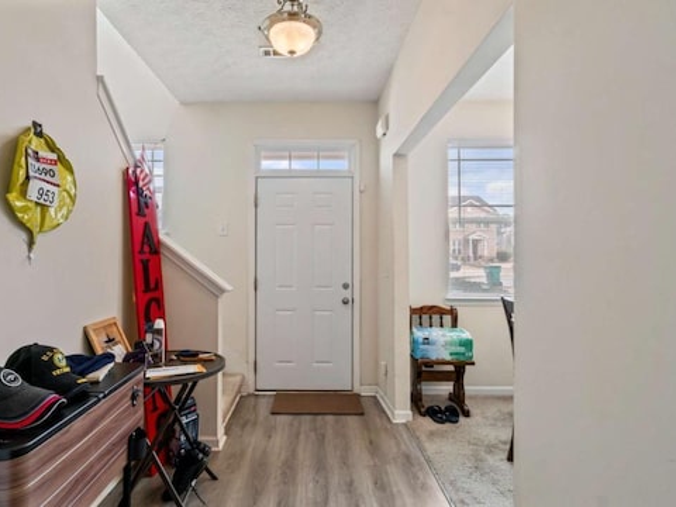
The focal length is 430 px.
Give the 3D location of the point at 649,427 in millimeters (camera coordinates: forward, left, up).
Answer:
(877, -607, -340)

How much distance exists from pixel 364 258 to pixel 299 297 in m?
0.74

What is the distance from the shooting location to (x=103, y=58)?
279cm

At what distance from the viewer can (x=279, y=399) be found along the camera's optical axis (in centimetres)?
388

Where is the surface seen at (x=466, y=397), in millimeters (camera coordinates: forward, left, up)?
(4023, -1178, -1333)

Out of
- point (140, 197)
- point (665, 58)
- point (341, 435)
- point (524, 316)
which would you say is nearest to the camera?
point (665, 58)

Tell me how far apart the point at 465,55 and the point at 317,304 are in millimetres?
2750

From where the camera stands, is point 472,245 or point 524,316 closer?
point 524,316

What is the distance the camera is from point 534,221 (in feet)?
4.36

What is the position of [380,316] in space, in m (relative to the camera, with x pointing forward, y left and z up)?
(4.04, -0.39, -0.59)

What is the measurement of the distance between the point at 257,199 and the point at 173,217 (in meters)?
0.82

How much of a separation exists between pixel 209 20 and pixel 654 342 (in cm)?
285

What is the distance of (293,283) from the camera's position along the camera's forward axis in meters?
4.13

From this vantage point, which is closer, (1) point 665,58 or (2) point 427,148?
(1) point 665,58

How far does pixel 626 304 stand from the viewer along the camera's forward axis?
943mm

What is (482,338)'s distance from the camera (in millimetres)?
4113

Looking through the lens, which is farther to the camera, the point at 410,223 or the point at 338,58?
the point at 410,223

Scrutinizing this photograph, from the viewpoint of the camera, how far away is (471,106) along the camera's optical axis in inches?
164

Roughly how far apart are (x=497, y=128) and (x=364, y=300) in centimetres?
207

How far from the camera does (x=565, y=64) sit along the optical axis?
1.17 metres

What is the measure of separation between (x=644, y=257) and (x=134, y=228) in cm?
244

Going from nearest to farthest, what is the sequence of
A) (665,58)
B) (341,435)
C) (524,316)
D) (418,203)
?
(665,58)
(524,316)
(341,435)
(418,203)

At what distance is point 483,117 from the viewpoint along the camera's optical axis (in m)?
4.16
